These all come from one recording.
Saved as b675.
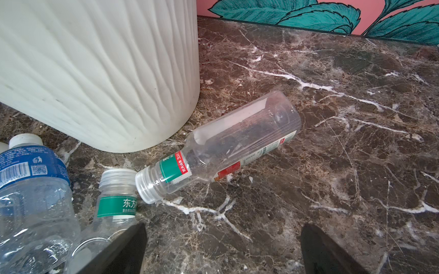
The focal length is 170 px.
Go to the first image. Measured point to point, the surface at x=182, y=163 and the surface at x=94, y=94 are ten centimetres apart.
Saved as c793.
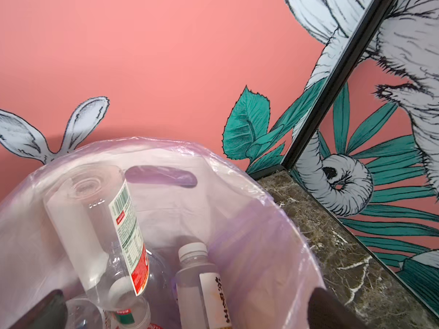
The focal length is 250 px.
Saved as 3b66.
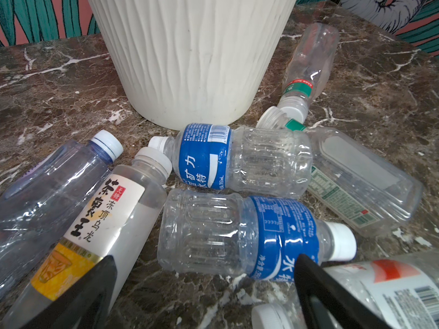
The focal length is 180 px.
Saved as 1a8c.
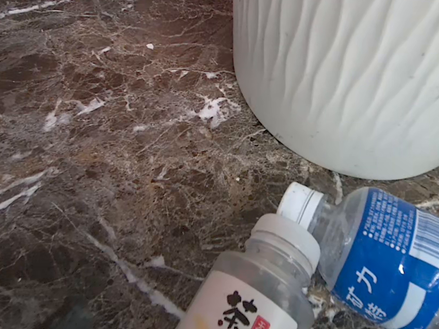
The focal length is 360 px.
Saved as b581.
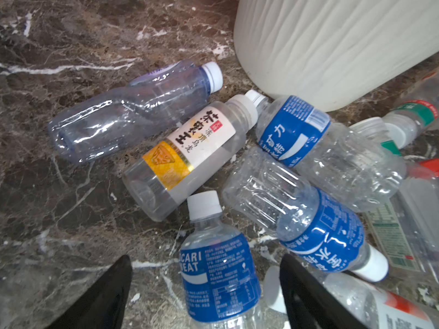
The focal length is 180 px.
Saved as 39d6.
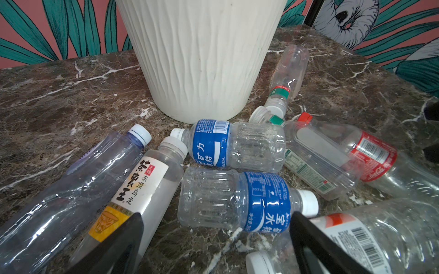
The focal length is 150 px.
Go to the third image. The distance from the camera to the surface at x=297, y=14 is fifty-two centimetres.
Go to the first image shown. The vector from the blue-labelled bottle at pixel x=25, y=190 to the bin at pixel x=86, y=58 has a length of fifteen centimetres.
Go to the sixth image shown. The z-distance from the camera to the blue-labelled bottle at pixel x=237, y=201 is sixteen centimetres.
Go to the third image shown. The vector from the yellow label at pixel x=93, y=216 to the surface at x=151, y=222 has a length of five centimetres.
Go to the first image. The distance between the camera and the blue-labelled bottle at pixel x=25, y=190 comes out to seventeen centimetres.
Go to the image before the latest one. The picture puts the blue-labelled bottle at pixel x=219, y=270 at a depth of fourteen centimetres.
